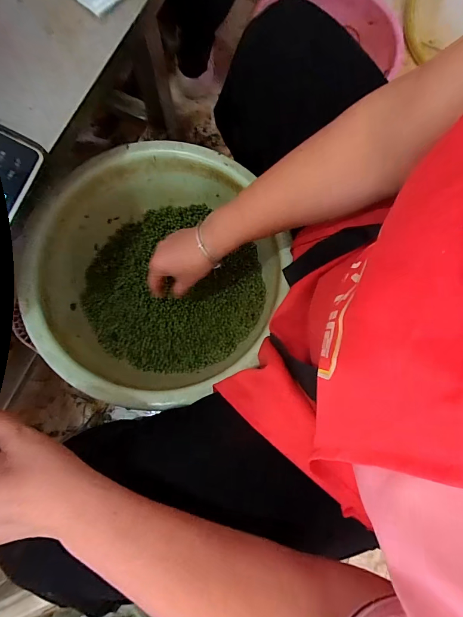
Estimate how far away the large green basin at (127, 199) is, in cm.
53.4
